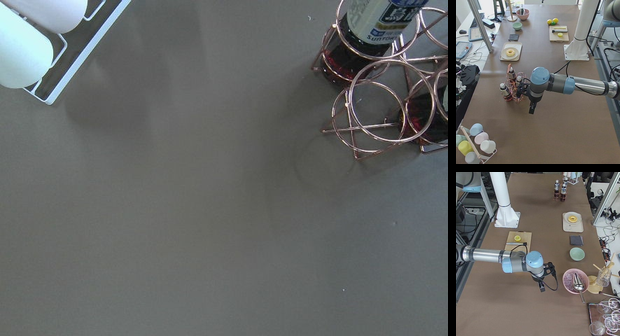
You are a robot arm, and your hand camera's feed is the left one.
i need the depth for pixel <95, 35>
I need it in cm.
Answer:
46.0 centimetres
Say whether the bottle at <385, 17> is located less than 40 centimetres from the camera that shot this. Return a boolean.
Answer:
true
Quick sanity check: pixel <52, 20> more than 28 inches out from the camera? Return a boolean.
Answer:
false
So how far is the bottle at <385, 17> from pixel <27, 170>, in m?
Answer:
0.462 metres
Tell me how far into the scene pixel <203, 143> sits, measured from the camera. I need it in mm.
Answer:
440 millimetres
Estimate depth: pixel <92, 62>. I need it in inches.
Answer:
18.1 inches
